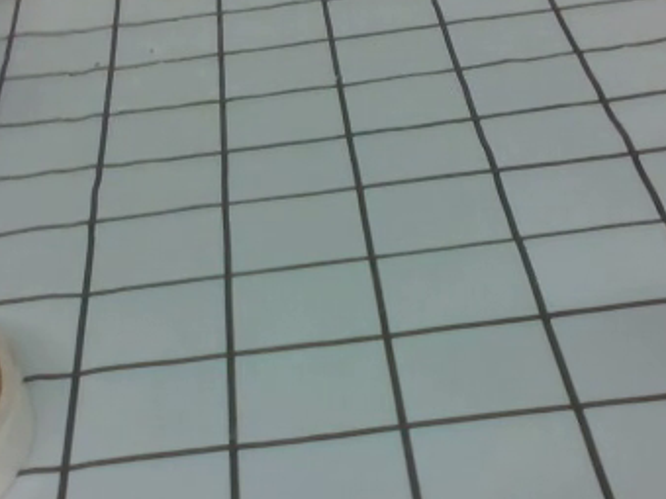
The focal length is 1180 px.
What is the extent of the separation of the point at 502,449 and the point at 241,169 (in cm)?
16.7

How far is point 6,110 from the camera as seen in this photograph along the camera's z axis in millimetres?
490

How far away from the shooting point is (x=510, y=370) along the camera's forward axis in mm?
349

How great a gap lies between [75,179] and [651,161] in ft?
0.690

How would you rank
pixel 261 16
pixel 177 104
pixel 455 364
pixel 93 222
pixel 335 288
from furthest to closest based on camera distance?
pixel 261 16, pixel 177 104, pixel 93 222, pixel 335 288, pixel 455 364

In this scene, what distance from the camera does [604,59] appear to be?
1.601 feet

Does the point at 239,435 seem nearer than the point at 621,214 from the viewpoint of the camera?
Yes

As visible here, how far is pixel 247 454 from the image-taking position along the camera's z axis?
0.329 meters

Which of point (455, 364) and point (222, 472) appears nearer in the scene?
point (222, 472)

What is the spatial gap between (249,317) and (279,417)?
47 mm

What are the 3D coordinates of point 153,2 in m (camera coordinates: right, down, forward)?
(-0.083, -0.115, 0.557)

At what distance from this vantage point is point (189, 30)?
0.534m

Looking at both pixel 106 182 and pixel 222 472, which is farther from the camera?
pixel 106 182

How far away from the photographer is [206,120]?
0.474 m

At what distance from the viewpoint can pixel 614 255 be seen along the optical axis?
15.32 inches

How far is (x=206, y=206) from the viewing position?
0.427 meters

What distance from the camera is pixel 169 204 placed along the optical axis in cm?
43.0

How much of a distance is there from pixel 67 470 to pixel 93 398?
0.097 ft

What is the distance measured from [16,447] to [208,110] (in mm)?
194

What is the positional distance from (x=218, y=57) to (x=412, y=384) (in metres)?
0.218

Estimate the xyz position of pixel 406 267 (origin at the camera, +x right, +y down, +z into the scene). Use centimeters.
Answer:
(2.4, 0.6, 39.2)

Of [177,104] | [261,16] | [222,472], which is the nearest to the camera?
[222,472]

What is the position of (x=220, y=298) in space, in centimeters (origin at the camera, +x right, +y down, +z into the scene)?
(-3.7, 1.6, 38.5)
